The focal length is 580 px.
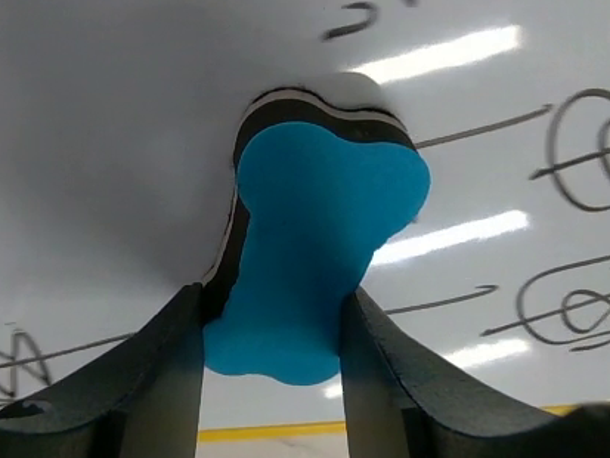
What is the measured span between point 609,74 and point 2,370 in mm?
180

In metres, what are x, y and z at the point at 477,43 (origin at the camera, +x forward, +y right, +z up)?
(0.126, 0.037, 0.040)

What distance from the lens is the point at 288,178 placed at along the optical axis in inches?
4.58

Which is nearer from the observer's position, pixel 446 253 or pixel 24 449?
pixel 24 449

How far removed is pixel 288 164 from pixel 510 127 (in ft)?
0.192

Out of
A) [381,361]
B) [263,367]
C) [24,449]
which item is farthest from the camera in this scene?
[263,367]

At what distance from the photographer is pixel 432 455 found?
61 millimetres

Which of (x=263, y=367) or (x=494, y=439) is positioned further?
(x=263, y=367)

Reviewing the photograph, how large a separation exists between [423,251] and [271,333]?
49 millimetres

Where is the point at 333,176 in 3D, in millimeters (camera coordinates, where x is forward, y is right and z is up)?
(117, 6, 10)

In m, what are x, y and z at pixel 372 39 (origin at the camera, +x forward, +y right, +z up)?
(0.123, 0.014, 0.040)

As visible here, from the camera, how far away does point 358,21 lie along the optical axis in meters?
0.120

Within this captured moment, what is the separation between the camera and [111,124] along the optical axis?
0.416ft

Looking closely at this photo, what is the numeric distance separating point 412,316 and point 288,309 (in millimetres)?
52

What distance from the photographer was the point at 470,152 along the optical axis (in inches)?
5.60

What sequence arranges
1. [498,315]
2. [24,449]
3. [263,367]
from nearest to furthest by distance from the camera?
[24,449], [263,367], [498,315]

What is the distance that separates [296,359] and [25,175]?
78 millimetres

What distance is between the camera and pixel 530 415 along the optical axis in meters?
0.071

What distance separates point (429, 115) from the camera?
135 millimetres

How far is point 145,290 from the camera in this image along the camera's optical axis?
0.509 feet

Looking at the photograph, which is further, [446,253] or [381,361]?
[446,253]

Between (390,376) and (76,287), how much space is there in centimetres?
9.7

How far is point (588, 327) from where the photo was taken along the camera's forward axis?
0.184 metres
